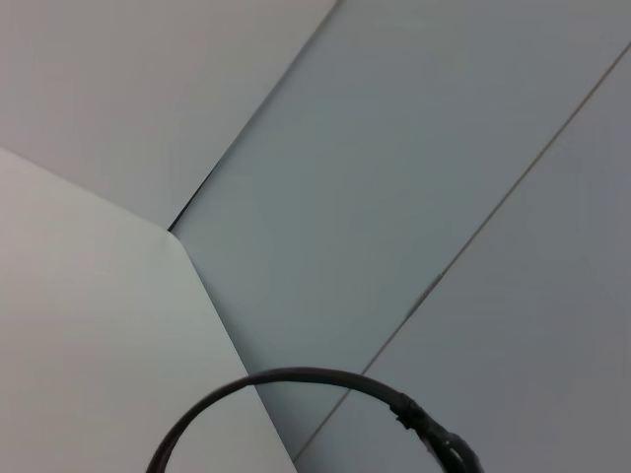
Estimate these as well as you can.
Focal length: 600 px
In this picture, how far from the camera is point (524, 137)? Report lengths in metres. 0.492 metres
Does point (597, 389) lie farther from the camera than point (440, 299)? No
How far does point (540, 439) lie from the point of view of this shot? Report lengths in metres. 0.394 metres
What distance separates point (115, 312) from point (597, 389)? Report lengths in metres. 0.384 metres
